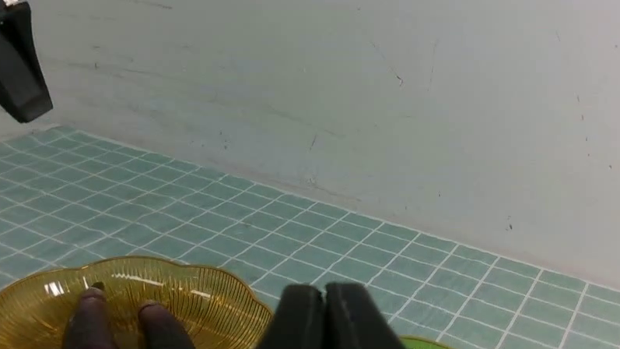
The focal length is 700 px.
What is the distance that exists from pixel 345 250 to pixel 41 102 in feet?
1.389

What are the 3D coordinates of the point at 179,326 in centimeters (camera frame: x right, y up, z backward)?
(-10.8, -12.5, -58.6)

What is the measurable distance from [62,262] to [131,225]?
0.343ft

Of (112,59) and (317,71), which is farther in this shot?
(112,59)

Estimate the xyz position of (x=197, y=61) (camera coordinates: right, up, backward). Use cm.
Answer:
(-15.4, 15.5, -95.6)

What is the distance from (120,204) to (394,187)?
1.113 ft

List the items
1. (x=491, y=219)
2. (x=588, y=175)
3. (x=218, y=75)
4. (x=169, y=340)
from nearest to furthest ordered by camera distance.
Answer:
(x=169, y=340) < (x=588, y=175) < (x=491, y=219) < (x=218, y=75)

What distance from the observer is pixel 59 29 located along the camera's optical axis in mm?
1071

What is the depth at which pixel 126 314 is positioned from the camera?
64.4 cm

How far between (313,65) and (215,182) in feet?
0.710

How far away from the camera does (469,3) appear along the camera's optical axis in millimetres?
745

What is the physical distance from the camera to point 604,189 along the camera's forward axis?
73.6 centimetres

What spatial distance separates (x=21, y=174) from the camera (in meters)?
0.944

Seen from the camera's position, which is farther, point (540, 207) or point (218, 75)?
point (218, 75)

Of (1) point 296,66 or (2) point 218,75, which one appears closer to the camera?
(1) point 296,66

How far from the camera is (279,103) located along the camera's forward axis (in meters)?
0.909

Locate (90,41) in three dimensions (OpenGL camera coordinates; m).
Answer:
(-0.327, 0.198, -1.045)

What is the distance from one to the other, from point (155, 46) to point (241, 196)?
25.5 cm

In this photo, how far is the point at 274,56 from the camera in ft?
2.923

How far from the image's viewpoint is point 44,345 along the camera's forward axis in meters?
0.601

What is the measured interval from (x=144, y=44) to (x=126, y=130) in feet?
0.479

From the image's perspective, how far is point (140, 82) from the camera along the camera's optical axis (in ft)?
3.353

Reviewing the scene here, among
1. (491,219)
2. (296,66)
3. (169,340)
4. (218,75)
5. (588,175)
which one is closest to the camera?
(169,340)
